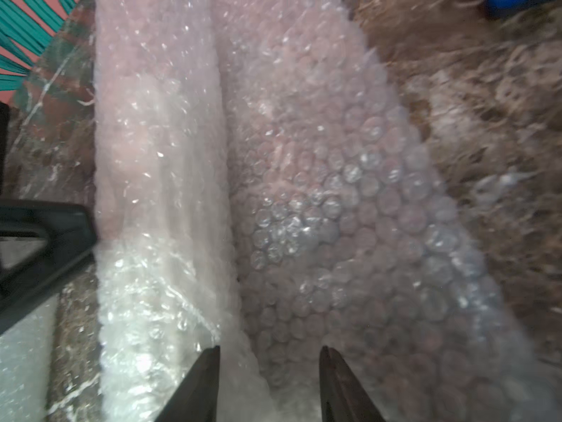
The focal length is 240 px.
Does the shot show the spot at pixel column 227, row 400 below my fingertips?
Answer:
yes
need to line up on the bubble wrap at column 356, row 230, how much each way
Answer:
4.1 cm to the right and 3.2 cm up
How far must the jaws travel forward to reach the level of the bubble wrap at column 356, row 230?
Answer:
3.9 cm
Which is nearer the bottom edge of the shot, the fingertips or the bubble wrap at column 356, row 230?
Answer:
the fingertips
